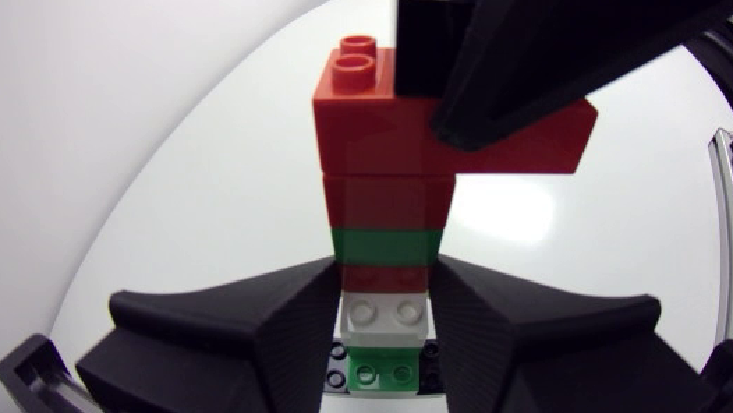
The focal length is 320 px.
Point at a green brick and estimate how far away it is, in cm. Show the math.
Pixel: (367, 247)
Endpoints: (334, 246), (437, 248)
Size in pixels = √((437 - 334)² + (248 - 246)²) = 103 px
Actual size ≈ 3.0 cm
Depth = focal length · actual size / size in pixels = 320 · 3.0 / 103 = 9.3 cm
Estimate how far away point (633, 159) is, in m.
0.283
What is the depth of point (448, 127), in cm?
5.7
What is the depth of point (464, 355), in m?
0.062
